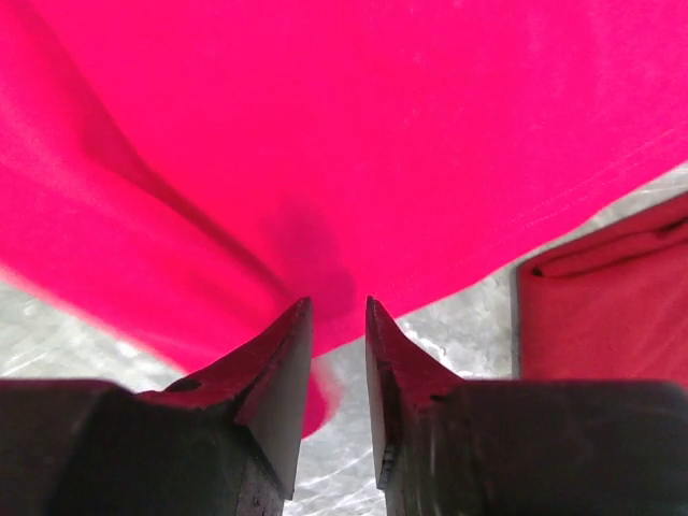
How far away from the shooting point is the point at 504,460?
0.030 meters

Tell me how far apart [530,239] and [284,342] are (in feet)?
0.460

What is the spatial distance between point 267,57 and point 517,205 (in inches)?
4.73

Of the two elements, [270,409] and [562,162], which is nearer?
[270,409]

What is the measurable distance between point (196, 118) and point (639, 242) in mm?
202

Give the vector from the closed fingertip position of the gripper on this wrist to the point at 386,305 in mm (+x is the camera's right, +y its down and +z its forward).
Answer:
(21, 4, 45)

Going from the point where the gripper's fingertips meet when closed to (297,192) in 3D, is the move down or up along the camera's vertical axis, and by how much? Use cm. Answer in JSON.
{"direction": "up", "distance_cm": 4.1}

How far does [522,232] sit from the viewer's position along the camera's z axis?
193mm

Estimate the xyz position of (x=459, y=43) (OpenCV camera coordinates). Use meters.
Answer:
(0.036, -0.071, 0.140)

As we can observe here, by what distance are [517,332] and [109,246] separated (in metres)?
0.201

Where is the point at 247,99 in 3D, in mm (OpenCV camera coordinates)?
(-32, -49, 131)

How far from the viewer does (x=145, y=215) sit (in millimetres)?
141

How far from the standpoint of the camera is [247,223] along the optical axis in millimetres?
153

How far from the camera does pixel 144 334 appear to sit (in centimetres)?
16.6

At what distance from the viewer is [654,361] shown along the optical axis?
0.236 m

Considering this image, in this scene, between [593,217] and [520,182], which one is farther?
[593,217]

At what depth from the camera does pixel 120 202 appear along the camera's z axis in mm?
137

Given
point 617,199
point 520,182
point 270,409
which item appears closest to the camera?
point 270,409

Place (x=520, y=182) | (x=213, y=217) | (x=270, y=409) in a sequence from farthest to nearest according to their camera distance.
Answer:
1. (x=520, y=182)
2. (x=213, y=217)
3. (x=270, y=409)

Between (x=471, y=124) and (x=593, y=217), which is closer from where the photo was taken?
(x=471, y=124)

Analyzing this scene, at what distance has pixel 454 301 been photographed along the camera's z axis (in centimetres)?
20.7

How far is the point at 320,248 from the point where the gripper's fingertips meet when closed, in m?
0.029

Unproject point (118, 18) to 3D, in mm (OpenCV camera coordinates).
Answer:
(-62, -63, 111)

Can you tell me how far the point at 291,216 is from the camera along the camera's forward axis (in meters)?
0.157

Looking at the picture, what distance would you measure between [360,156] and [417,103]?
27mm

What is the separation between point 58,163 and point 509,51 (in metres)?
0.151

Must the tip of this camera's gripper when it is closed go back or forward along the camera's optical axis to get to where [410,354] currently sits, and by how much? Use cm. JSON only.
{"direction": "back", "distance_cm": 5.6}
